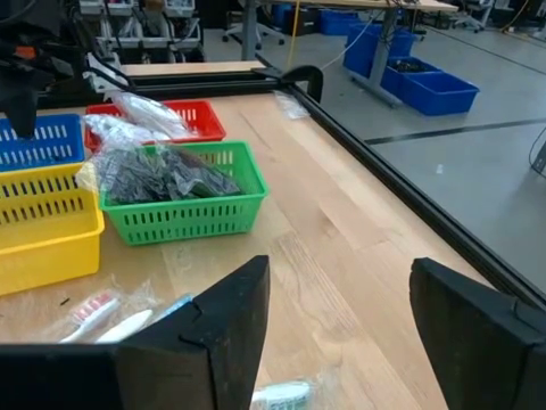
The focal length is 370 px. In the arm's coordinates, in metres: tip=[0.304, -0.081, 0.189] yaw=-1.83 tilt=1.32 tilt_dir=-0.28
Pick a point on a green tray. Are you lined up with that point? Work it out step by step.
Green tray: pixel (182, 211)
Going straight down, the gripper lands: below the image
Error right in the image ≈ -0.111 m
Error up in the image ≈ 0.198 m
Image right, in the arm's axes = (cos(yaw), sin(yaw)) = (cos(-1.83), sin(-1.83)) = (-0.256, -0.967)
Image up, in the arm's axes = (-sin(yaw), cos(yaw)) = (0.967, -0.256)
Move = error right × image right + error up × image up = -0.111 × (-0.256, -0.967) + 0.198 × (0.967, -0.256) = (0.220, 0.057) m
New position = tip + move = (0.304, -0.081) + (0.220, 0.057) = (0.524, -0.024) m
Length of the move = √(0.220² + 0.057²) = 0.227 m
Lined up (within 0.02 m)? 0.227 ≥ 0.02, so no
